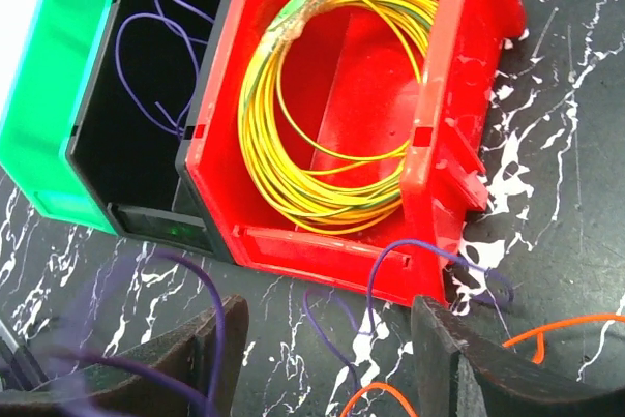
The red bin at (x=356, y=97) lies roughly sixteen centimetres from the fingertips.
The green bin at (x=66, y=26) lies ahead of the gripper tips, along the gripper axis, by twenty-nine centimetres.
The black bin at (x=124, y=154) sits twenty-two centimetres from the gripper's fingertips.
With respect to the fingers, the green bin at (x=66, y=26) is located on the left.
